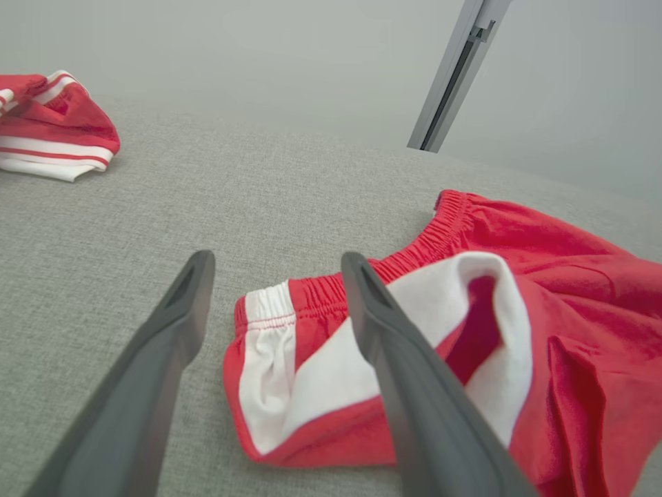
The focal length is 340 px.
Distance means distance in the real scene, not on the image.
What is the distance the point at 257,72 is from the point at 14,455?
26.36 inches

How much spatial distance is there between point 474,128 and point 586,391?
649 millimetres

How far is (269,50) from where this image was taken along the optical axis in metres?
0.607

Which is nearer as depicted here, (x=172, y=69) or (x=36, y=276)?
(x=36, y=276)

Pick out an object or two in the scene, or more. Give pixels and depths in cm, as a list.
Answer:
- garment (607, 311): 20.2 cm

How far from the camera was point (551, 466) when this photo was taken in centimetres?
14.7

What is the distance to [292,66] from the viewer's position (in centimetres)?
62.7

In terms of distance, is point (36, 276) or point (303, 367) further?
point (36, 276)

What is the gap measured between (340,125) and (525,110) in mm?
358

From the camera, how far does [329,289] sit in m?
0.148

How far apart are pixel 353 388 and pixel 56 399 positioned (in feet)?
0.396

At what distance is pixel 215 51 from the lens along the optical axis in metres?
0.606

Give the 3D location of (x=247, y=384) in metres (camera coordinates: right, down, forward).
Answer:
(-0.030, 0.049, 0.119)

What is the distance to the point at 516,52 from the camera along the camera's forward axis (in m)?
0.624

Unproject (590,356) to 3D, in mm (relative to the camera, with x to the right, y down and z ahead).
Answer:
(125, 52, 176)

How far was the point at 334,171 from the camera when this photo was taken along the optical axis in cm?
31.2

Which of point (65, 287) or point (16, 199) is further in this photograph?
point (16, 199)

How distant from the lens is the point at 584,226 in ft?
1.075
